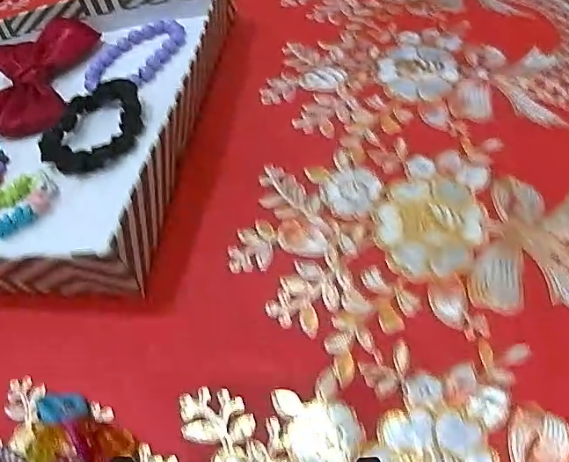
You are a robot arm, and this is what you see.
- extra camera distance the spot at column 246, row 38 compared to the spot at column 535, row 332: 148 millimeters.
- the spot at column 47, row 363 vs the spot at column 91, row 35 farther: The spot at column 91, row 35.
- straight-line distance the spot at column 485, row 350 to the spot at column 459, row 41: 198 millimeters.
